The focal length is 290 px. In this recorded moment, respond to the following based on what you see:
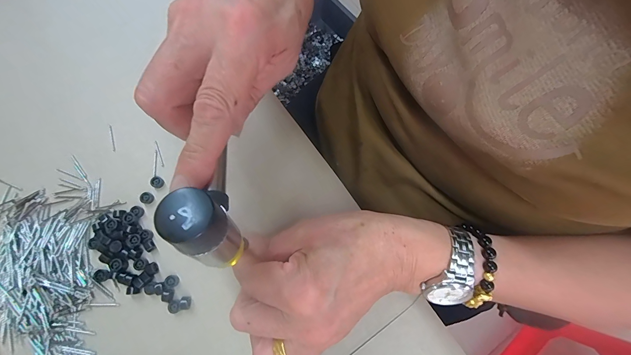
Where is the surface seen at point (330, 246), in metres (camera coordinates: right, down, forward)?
(0.009, 0.041, 0.172)

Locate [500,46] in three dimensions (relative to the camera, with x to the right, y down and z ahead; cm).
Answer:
(9.4, -6.6, 14.7)

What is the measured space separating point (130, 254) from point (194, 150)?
13.6cm

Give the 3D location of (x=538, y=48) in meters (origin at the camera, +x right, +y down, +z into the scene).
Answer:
(0.114, -0.066, 0.150)

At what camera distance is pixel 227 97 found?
135 millimetres

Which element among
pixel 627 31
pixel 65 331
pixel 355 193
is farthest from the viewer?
pixel 355 193

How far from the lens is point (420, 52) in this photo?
0.18 m

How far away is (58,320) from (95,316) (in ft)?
0.08

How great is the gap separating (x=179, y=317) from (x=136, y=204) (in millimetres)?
94

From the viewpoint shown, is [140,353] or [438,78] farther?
[140,353]

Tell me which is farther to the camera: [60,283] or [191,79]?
[60,283]

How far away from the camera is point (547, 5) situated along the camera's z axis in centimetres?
14.7

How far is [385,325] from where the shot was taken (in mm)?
217

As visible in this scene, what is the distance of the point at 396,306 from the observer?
0.23 metres

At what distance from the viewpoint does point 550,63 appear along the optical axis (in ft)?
0.48

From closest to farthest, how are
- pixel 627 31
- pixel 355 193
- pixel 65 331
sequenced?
pixel 627 31 → pixel 65 331 → pixel 355 193

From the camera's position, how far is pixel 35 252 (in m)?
0.22

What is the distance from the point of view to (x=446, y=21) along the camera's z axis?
17.0 cm

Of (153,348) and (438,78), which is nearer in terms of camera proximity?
(438,78)

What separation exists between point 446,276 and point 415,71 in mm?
132

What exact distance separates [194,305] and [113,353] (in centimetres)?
6.2

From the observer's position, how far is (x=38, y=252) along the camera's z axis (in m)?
0.22
